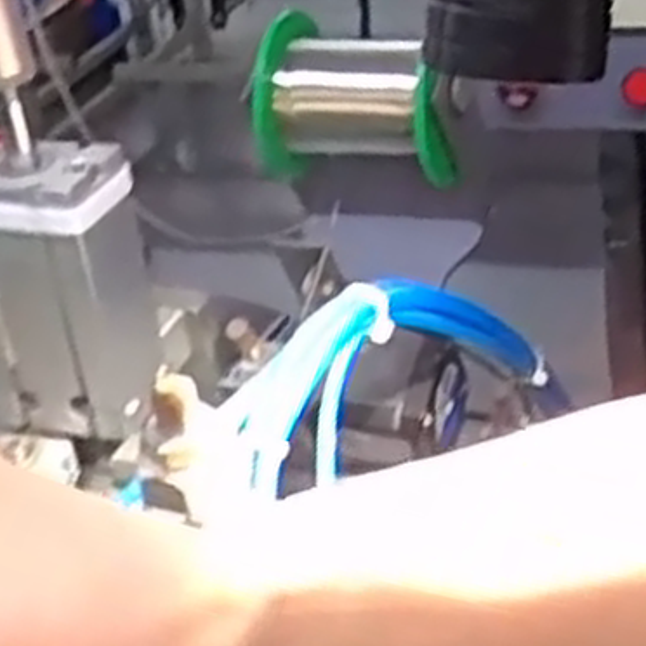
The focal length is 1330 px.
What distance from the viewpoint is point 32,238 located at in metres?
0.399

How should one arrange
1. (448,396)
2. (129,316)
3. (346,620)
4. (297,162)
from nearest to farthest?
(346,620)
(129,316)
(448,396)
(297,162)

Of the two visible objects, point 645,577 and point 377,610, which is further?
point 645,577

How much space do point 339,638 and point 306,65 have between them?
0.325 meters

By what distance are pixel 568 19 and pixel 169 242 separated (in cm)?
244.3

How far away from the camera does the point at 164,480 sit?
0.302 m

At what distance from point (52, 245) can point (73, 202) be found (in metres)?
0.019

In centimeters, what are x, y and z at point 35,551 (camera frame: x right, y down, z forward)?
(-4.7, 3.7, 22.6)

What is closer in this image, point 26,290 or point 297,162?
point 26,290

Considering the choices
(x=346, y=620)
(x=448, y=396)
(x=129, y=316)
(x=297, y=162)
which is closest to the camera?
(x=346, y=620)

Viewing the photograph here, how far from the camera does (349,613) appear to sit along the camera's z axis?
25.4 centimetres

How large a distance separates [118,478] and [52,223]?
0.105 m

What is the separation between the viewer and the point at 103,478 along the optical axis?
459 millimetres

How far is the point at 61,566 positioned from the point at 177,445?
0.078 m

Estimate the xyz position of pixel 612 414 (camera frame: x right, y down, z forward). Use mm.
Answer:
(73, 23, 336)

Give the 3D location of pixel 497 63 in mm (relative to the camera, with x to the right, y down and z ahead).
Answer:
(37, -55, 276)

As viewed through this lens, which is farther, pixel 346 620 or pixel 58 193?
pixel 58 193

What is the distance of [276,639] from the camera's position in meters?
0.242

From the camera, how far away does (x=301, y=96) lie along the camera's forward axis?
537 mm

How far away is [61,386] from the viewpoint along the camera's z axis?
43.5 centimetres

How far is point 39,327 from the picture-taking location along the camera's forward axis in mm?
423

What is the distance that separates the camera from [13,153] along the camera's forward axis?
408mm

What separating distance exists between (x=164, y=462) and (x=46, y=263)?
12.6 centimetres
